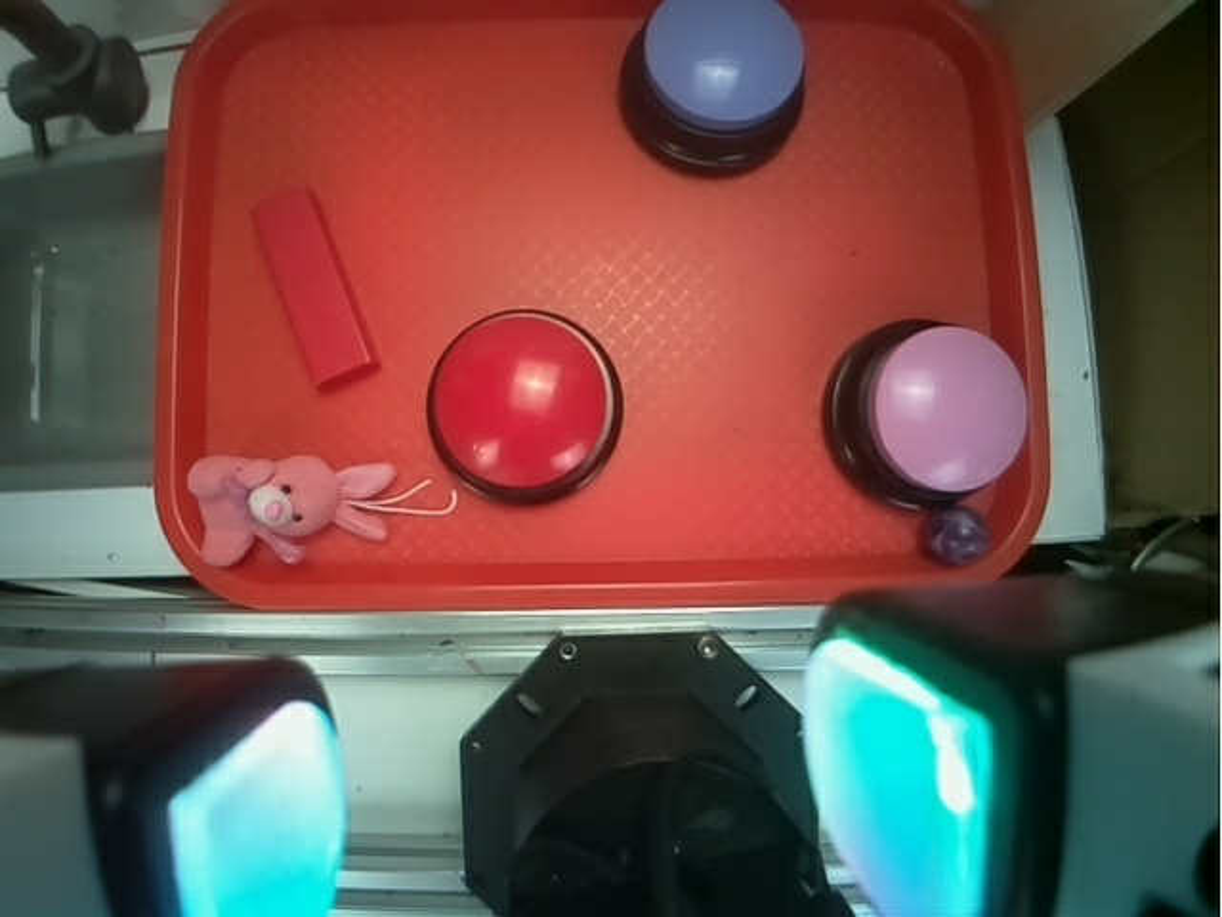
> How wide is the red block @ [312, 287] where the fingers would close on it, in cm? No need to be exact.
roughly 3 centimetres
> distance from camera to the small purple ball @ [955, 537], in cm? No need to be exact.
roughly 27 centimetres
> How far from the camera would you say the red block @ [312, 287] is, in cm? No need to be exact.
roughly 28 centimetres
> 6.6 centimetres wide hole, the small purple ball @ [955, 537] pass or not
yes
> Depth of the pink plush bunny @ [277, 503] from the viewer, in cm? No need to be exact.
roughly 27 centimetres
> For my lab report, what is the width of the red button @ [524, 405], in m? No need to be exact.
roughly 0.08 metres
